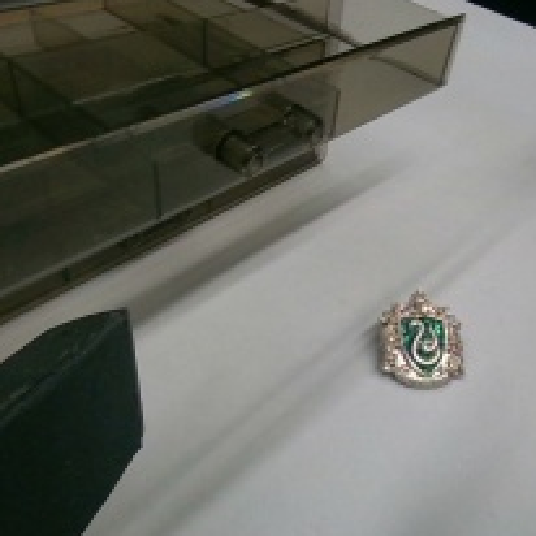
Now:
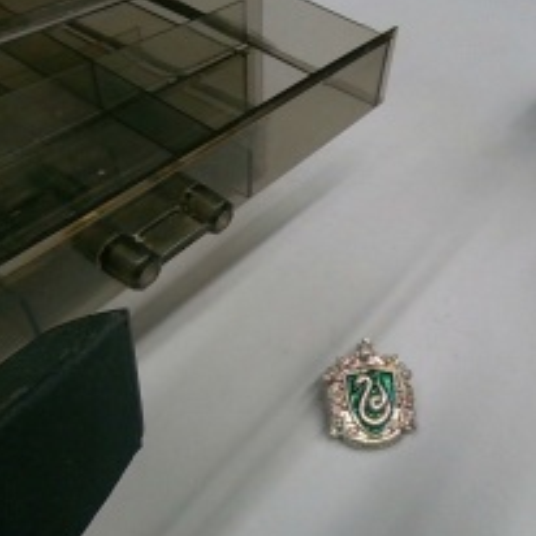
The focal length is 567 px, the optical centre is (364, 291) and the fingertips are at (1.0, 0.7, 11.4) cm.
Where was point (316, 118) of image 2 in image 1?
[390, 83]
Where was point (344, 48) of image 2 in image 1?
[416, 25]
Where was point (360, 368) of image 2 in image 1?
[413, 314]
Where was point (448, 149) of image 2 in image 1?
[495, 158]
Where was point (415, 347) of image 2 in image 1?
[463, 308]
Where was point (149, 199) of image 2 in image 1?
[254, 110]
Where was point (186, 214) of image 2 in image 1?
[284, 127]
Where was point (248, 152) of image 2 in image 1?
[336, 91]
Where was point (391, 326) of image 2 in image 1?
[442, 288]
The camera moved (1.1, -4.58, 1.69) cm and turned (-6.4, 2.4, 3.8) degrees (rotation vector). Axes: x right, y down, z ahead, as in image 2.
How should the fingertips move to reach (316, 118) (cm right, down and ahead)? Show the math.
Match in image 1: (390, 83)
Lens distortion: small
Without the rotation = (390, 83) rotated by (6.4, -2.4, -3.8) degrees = (350, 7)
Shift in y = 7 - 118 = -111 px
Pixels from centre = 7 - 291 = -284 px
Depth = (focal length · move down - pixels from centre · move ahead) / shift = (567 · (-4.58) - (-284) · 1.69) / (-111) = (-2596.86 - (-479.96)) / (-111) = -2116.9 / (-111) = 19.1 cm
Right of the camera = (x - centre x) · depth / focal length = (316 - 364) · 19.1 / 567 = -1.6 cm
Down from the camera = (y - centre y) · depth / focal length = (118 - 291) · 19.1 / 567 = -5.8 cm
From the fingertips = (right, down, depth) - fingertips = (-1.6, -5.8, 19.1) - (1.0, 0.7, 11.4) = (-2.6, -6.5, 7.7) cm
Would closing now pinch that exact spot? no
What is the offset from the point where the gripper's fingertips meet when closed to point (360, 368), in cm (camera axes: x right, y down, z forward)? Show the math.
Match in image 1: (413, 314)
Lens distortion: small
Without the rotation = (413, 314) rotated by (6.4, -2.4, -3.8) degrees = (389, 248)
Shift in y = 248 - 368 = -120 px
Pixels from centre = 248 - 291 = -43 px
Depth = (focal length · move down - pixels from centre · move ahead) / shift = (567 · (-4.58) - (-43) · 1.69) / (-120) = (-2596.86 - (-72.67)) / (-120) = -2524.19 / (-120) = 21.0 cm
Right of the camera = (x - centre x) · depth / focal length = (360 - 364) · 21.0 / 567 = -0.1 cm
Down from the camera = (y - centre y) · depth / focal length = (368 - 291) · 21.0 / 567 = 2.9 cm
From the fingertips = (right, down, depth) - fingertips = (-0.1, 2.9, 21.0) - (1.0, 0.7, 11.4) = (-1.1, 2.2, 9.6) cm
Would closing now pinch that exact spot? no
